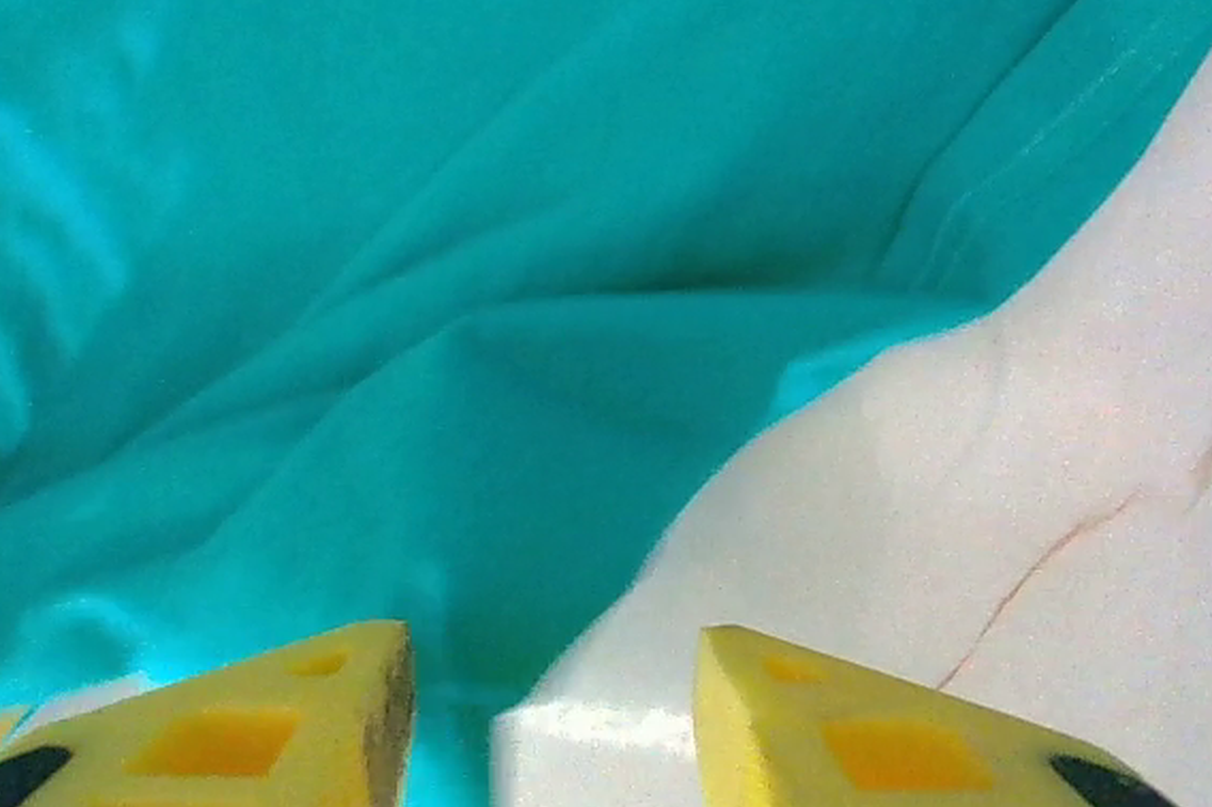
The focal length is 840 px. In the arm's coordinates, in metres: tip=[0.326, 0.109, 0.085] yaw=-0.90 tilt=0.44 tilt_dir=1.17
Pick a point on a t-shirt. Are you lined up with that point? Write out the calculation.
T-shirt: pixel (361, 223)
Where the gripper would land: (629, 520)
Error right in the picture ~ -0.056 m
Error up in the picture ~ 0.055 m
Picture right, in the arm's axes = (cos(yaw), sin(yaw)) = (cos(-0.90), sin(-0.90)) = (0.622, -0.783)
Picture up, in the arm's axes = (-sin(yaw), cos(yaw)) = (0.783, 0.622)
Move = error right * picture right + error up * picture up = -0.056 * (0.622, -0.783) + 0.055 * (0.783, 0.622) = (0.008, 0.078) m
Target = tip + move = (0.326, 0.109) + (0.008, 0.078) = (0.334, 0.187) m
Length of the move = sqrt(0.008**2 + 0.078**2) = 0.078 m
Lined up (within 0.02 m)? 0.078 >= 0.02, so no
